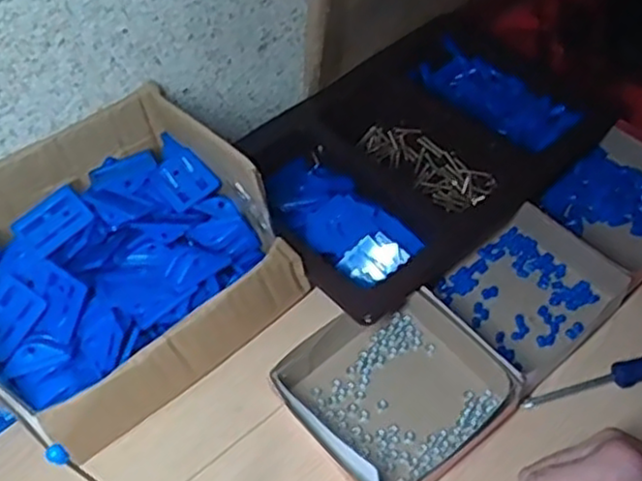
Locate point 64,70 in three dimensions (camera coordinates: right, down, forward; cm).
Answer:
(-16.5, -11.0, 47.8)

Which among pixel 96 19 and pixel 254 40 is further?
pixel 254 40

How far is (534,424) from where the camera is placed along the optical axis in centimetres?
46.2

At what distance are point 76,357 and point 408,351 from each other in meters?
0.220

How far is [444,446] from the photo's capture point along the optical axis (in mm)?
464

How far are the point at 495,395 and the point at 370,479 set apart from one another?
109 millimetres

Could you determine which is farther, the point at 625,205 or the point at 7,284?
the point at 625,205

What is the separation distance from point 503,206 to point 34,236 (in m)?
0.349

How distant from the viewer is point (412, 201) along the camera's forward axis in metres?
0.579

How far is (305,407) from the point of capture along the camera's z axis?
0.458 meters

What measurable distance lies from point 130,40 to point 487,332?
0.321 metres

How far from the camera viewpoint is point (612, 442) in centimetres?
38.4

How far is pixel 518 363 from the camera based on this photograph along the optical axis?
497mm

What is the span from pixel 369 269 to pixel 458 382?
103 millimetres

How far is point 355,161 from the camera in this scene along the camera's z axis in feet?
1.914

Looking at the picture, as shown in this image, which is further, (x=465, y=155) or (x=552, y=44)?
(x=552, y=44)

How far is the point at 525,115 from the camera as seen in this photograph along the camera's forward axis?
609 millimetres

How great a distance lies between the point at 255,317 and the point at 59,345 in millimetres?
124

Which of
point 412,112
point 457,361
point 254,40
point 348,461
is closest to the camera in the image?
point 348,461

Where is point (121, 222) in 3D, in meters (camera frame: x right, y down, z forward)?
(-0.134, -0.013, 0.499)

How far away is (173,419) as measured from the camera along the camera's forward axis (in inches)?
19.77

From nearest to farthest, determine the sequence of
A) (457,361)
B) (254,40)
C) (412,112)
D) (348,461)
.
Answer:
(348,461)
(457,361)
(254,40)
(412,112)

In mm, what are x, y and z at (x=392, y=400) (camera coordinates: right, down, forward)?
(49, 109, 490)
